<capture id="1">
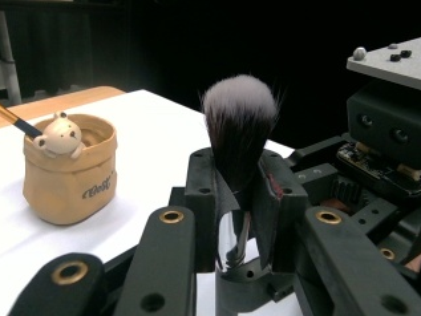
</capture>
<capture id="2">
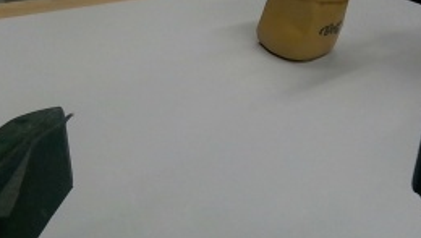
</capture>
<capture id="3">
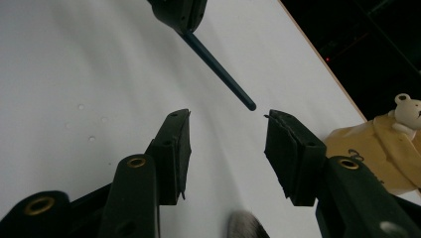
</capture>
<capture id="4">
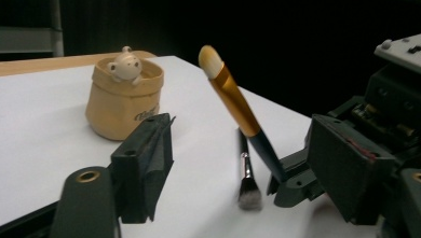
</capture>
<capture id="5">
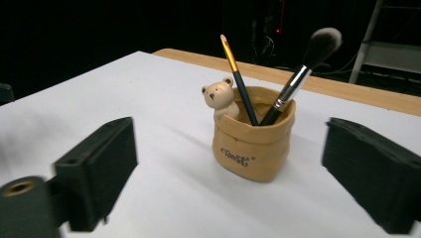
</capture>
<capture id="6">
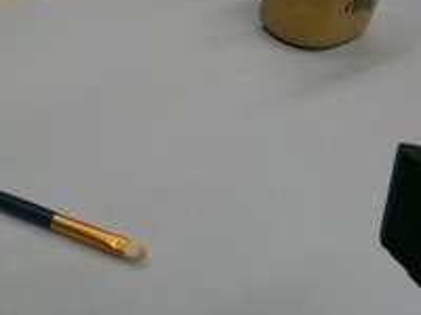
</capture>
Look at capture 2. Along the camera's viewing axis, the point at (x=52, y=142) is 3.0 inches out.
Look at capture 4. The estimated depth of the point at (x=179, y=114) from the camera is 14.2 inches.
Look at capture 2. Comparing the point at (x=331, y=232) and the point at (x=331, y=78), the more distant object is the point at (x=331, y=78).
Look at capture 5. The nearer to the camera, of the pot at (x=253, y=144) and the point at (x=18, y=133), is the pot at (x=253, y=144).
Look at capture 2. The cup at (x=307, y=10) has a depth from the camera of 12.0 inches.
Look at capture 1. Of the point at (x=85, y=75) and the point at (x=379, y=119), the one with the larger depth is the point at (x=85, y=75).
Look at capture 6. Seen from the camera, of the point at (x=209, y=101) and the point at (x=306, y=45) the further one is the point at (x=306, y=45).
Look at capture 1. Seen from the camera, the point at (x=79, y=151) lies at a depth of 9.1 inches.
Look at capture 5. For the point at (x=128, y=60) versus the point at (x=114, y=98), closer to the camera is the point at (x=114, y=98).
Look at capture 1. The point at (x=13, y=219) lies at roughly 10.1 inches from the camera.
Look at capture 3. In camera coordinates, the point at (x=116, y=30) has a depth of 7.0 inches.
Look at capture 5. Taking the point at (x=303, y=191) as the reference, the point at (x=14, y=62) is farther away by 26.1 inches.
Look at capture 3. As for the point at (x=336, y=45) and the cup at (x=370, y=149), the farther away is the point at (x=336, y=45).
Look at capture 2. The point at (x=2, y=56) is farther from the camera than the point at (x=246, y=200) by 3.6 inches.
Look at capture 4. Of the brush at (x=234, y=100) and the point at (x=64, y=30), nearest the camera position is the brush at (x=234, y=100).
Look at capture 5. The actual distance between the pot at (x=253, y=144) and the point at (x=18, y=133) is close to 15.3 inches.
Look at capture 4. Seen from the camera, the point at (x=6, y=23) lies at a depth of 50.6 inches.
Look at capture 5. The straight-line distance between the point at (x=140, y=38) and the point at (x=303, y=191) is 54.4 inches.
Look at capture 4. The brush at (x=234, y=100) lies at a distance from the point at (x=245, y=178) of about 7.6 inches.
